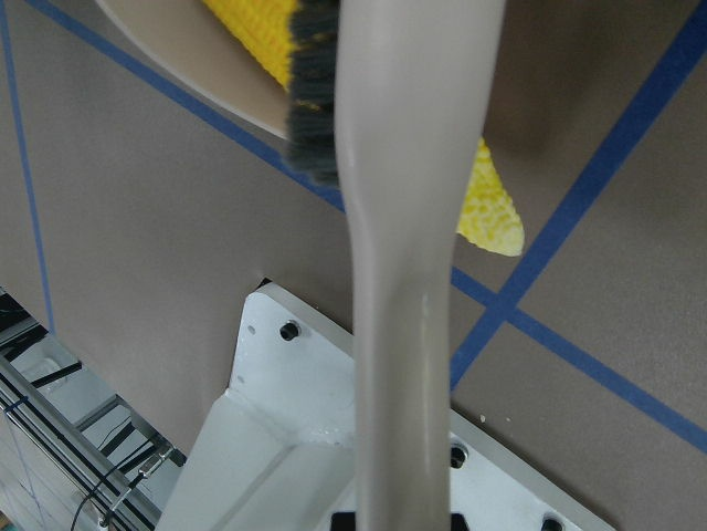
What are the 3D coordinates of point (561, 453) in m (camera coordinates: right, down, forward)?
(0.106, 0.097, 0.261)

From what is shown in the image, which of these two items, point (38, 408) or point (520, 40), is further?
point (38, 408)

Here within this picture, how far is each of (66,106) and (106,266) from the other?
0.459ft

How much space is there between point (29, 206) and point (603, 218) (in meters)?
0.49

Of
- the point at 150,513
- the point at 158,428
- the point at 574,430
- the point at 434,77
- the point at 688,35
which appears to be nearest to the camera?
the point at 434,77

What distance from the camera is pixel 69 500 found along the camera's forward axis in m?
1.14

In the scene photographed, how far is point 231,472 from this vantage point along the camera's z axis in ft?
1.16

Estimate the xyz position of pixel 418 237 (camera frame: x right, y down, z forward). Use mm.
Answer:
(12, -5, 93)

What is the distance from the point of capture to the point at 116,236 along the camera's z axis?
16.23 inches

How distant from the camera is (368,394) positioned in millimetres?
97

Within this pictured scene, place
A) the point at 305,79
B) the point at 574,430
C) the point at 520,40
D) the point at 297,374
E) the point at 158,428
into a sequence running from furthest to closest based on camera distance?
the point at 158,428, the point at 297,374, the point at 574,430, the point at 520,40, the point at 305,79

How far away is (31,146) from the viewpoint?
0.42 metres

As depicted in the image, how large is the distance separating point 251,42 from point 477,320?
16.1cm

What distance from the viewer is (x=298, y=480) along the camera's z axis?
0.33 m

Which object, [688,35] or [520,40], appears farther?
[520,40]

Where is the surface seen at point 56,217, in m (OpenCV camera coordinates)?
(-0.266, -0.042, 0.456)

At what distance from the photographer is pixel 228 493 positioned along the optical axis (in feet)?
1.13

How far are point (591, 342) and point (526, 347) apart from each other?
3.0 cm

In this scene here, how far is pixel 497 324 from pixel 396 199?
17.1 cm

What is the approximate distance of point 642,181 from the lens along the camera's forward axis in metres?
0.18

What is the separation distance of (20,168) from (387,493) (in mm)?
486

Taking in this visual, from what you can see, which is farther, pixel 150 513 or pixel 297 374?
pixel 150 513

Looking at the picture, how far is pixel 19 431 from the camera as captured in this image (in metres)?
1.11
